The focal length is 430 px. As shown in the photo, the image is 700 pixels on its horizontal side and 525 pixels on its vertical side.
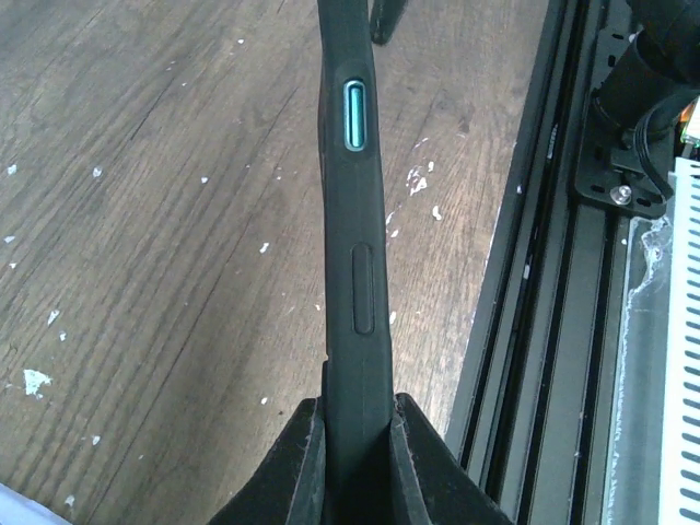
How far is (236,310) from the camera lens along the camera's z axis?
29.2 cm

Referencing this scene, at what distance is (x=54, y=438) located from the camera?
0.256 metres

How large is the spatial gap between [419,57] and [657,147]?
216 mm

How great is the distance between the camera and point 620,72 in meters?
0.321

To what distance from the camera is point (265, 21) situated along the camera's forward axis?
1.343 ft

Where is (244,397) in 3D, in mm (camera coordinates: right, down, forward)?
(-69, 83, 269)

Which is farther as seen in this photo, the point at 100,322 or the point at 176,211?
the point at 176,211

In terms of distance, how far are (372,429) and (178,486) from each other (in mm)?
225

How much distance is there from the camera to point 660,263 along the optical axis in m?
0.312

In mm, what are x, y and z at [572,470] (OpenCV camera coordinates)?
(133, 125, 258)

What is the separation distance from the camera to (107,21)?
403 millimetres

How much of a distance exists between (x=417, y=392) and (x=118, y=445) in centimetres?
18.5

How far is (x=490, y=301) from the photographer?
304mm

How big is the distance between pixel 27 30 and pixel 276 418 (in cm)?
42.6

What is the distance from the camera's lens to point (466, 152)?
35.2 centimetres

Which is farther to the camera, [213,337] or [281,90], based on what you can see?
[281,90]

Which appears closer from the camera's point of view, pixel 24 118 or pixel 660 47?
pixel 660 47

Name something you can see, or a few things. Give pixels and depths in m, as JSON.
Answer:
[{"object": "black case", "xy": [356, 219], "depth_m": 0.087}]
